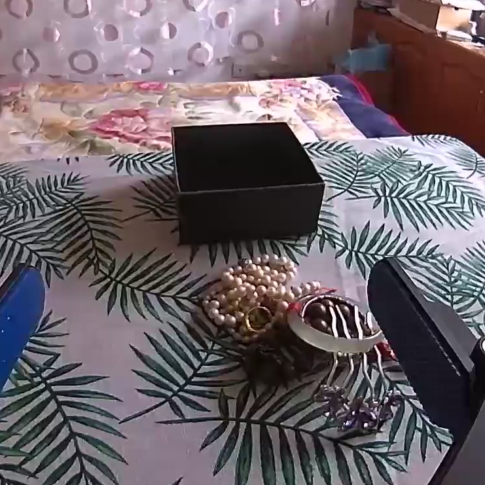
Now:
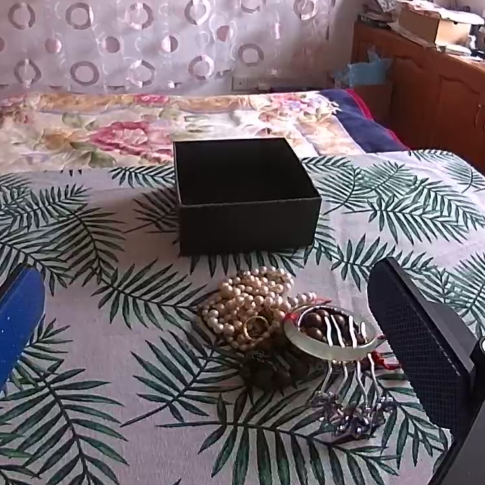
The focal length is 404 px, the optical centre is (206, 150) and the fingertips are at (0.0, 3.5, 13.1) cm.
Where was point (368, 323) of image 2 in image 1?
[373, 315]
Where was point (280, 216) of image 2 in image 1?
[282, 203]
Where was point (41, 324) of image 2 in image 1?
[38, 319]
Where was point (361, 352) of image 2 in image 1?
[367, 344]
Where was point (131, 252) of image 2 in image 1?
[129, 242]
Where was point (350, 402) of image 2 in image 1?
[357, 396]
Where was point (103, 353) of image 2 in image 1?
[101, 346]
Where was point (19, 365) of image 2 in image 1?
[17, 362]
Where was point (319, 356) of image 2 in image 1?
[323, 348]
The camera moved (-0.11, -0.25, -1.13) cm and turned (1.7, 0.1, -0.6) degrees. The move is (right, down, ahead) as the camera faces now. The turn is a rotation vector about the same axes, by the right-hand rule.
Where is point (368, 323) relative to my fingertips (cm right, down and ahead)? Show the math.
Match in image 1: (373, 315)
Lens distortion: too large to triangulate
Depth by eye ≈ 27.7 cm
Right of the camera ≈ 12.7 cm
Down from the camera ≈ 13.5 cm
Offset = (right, down, depth) − fingertips = (12.7, 13.5, 27.7) − (0.0, 3.5, 13.1) = (12.7, 10.0, 14.6) cm
Would closing now pinch that exact spot? no
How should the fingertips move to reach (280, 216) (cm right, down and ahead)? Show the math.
Match in image 1: (282, 203)
Lens distortion: small
Without the rotation = (282, 203) rotated by (-1.7, -0.1, 0.6) degrees = (281, 216)
Parallax in x = 281 − 280 = 1 px, too small to triangulate
Depth by eye ≈ 34.7 cm
Right of the camera ≈ 6.5 cm
Down from the camera ≈ 5.8 cm
Offset = (right, down, depth) − fingertips = (6.5, 5.8, 34.7) − (0.0, 3.5, 13.1) = (6.5, 2.3, 21.6) cm
Would closing now pinch that exact spot? no
